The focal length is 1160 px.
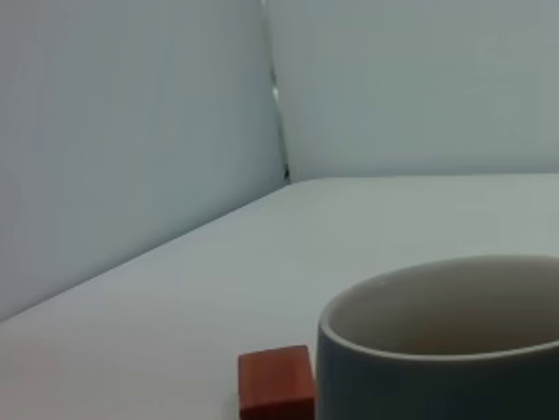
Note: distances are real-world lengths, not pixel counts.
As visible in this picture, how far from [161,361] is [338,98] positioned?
1.331 ft

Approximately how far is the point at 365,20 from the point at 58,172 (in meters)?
0.293

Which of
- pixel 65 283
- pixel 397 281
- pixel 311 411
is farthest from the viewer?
pixel 65 283

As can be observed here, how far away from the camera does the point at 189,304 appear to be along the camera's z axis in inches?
25.72

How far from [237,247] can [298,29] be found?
234 millimetres

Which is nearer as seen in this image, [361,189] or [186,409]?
[186,409]

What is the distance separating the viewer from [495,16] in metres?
0.837

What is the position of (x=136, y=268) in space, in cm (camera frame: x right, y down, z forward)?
(-9.2, 3.7, 75.2)

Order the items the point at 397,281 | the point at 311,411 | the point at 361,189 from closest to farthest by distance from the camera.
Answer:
the point at 397,281 → the point at 311,411 → the point at 361,189

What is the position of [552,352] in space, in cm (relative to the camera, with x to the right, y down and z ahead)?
(6.0, 3.1, 25.9)

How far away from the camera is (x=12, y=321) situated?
26.51 inches

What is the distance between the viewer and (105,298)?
27.33 inches

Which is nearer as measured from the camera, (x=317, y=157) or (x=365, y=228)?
(x=365, y=228)

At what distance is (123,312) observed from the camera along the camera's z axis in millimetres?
657

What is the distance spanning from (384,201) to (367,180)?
0.084 m

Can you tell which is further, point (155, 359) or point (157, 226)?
point (157, 226)

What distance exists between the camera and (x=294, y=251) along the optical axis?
732 millimetres

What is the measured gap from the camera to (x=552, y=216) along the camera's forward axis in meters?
0.723

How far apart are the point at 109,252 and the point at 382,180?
0.808ft

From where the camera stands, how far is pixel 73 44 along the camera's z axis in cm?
73.0

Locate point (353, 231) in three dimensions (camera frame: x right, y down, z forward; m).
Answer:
(0.048, 0.014, 0.757)

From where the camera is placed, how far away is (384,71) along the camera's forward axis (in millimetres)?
894

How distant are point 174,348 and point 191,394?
0.069 metres
